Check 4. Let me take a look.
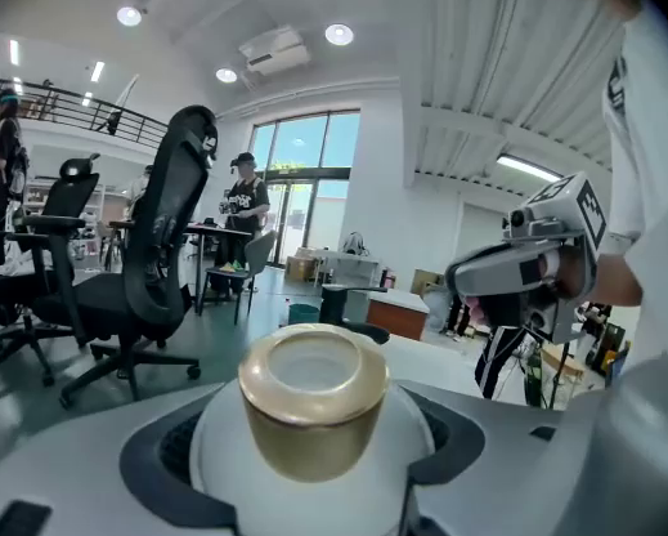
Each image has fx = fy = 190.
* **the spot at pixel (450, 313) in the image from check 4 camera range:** 9.7ft
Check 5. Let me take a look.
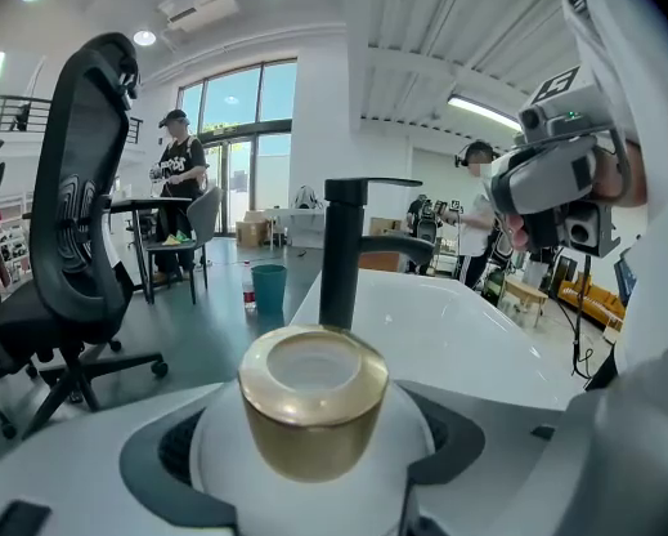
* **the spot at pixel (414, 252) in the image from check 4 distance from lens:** 11.0ft
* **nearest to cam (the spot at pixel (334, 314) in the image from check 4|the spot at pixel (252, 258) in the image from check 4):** the spot at pixel (334, 314) in the image from check 4
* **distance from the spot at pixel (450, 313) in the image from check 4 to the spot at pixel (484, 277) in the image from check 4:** 11.3ft
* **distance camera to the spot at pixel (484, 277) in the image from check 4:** 0.4ft
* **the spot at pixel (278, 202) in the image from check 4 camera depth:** 14.6ft
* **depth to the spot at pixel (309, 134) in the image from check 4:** 13.7ft
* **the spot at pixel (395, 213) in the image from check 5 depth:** 11.1ft
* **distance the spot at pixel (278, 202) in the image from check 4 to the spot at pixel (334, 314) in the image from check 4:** 15.3ft
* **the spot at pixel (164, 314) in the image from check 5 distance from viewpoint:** 2.9ft
